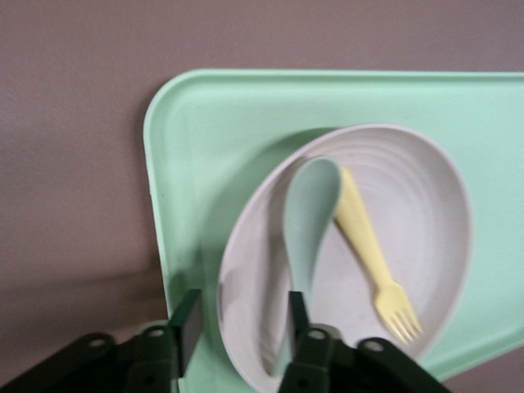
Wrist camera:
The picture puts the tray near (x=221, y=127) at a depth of 17.6 centimetres.
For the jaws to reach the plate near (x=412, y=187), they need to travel 11.9 centimetres to the right, 6.5 centimetres up and 7.4 centimetres forward.
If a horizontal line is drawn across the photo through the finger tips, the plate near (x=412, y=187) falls above it.
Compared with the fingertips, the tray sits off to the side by 1.4 centimetres to the left.
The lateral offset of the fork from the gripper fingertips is 10.9 centimetres to the right.
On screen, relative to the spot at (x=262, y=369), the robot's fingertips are higher.
